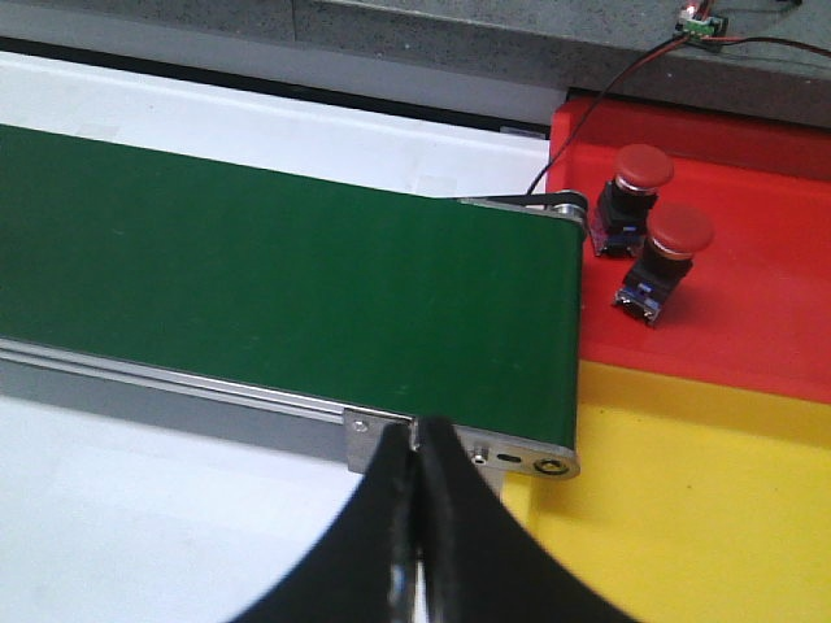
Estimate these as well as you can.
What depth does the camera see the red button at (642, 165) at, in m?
0.409 m from the camera.
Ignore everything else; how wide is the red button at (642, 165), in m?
roughly 0.036 m
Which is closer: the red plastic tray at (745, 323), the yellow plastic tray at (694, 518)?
The yellow plastic tray is the nearer one.
